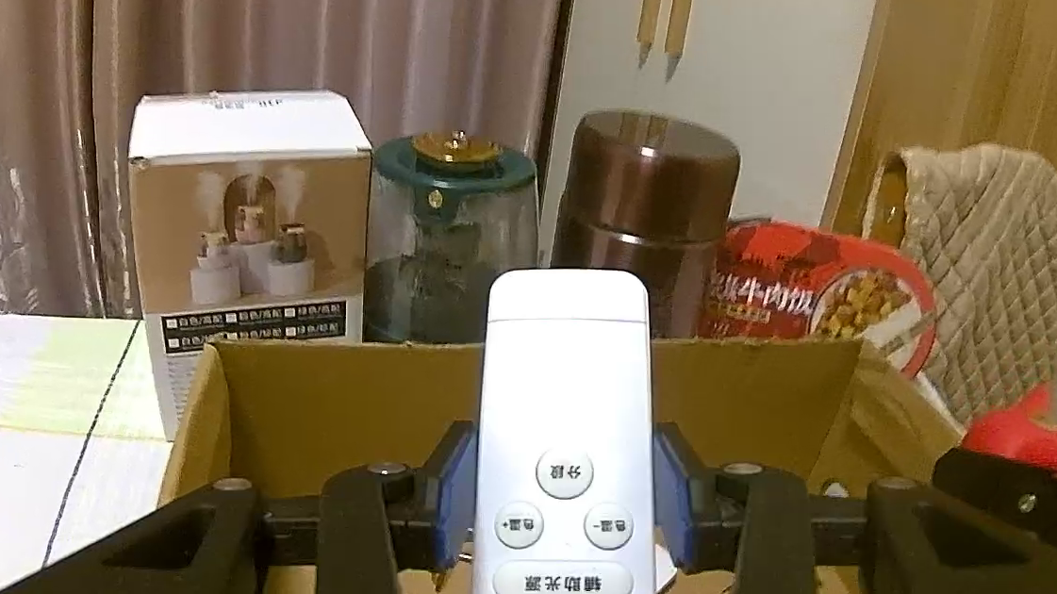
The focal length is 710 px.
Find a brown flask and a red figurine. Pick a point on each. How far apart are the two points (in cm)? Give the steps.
Brown flask: at (644, 225), depth ≈ 43.5 cm
Red figurine: at (1016, 433), depth ≈ 18.2 cm
Gap in the image plane ≈ 12.0 cm
Depth gap = 43.5 - 18.2 = 25.3 cm
Distance = √(gap in the image plane² + depth gap²) = √(12.0² + 25.3²) = 28.0 cm
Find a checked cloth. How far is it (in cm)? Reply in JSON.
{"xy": [12, 433], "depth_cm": 33.8}
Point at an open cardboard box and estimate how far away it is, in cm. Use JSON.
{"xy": [361, 414], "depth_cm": 30.2}
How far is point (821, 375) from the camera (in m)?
0.364
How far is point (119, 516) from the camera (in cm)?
31.5
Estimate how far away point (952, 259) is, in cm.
63.4
